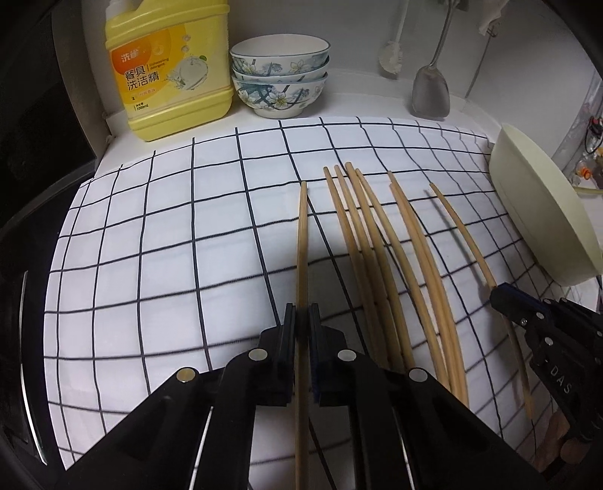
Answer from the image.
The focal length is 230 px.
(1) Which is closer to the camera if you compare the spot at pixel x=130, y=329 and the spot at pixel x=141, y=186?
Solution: the spot at pixel x=130, y=329
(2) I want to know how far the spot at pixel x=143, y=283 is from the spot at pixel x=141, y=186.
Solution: about 4.0 inches
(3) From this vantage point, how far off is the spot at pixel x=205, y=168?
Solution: about 7.5 inches
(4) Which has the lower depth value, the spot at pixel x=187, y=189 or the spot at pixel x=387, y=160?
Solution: the spot at pixel x=187, y=189
